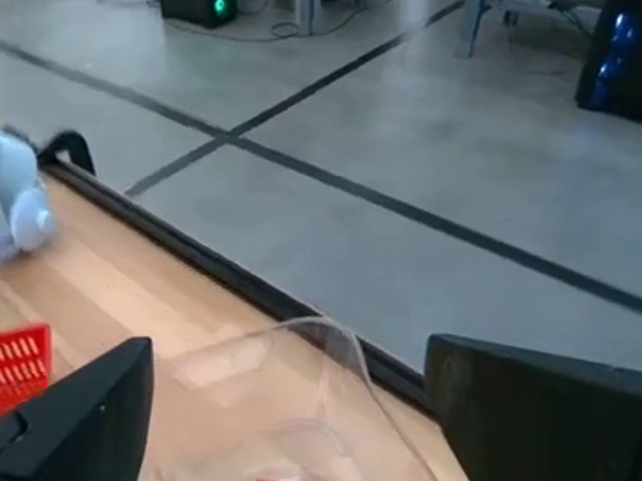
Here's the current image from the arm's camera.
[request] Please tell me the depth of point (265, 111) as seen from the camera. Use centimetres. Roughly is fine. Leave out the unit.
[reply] 274
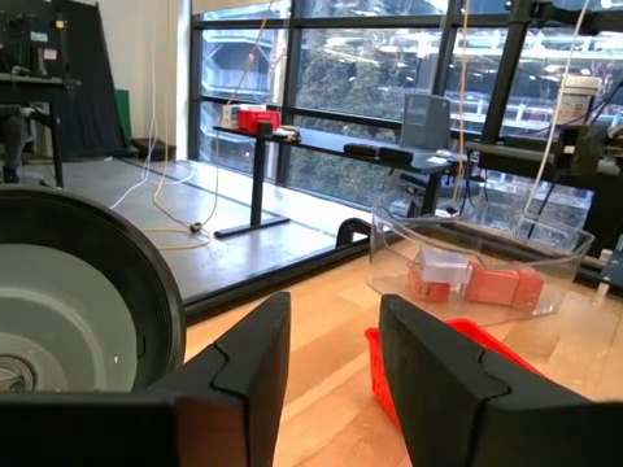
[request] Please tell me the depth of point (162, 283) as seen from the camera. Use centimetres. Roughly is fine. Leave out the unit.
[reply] 18
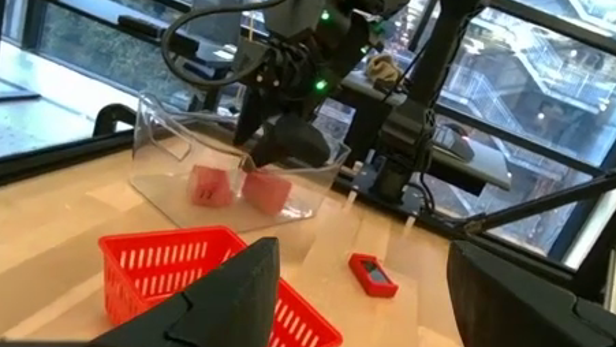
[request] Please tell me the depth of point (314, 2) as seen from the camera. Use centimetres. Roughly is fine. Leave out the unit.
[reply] 41
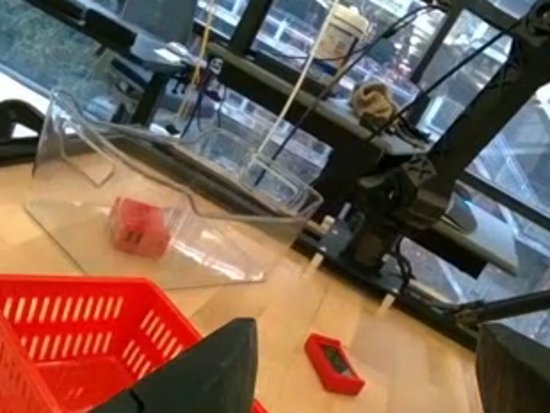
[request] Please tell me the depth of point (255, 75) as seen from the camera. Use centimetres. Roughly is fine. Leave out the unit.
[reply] 125
